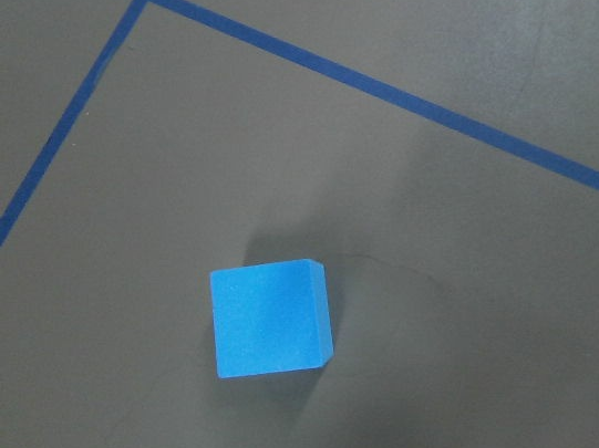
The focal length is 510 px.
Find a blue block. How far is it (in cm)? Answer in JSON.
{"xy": [271, 313], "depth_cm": 22.9}
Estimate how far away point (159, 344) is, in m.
0.28
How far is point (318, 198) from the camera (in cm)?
29.2
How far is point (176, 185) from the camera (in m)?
0.30
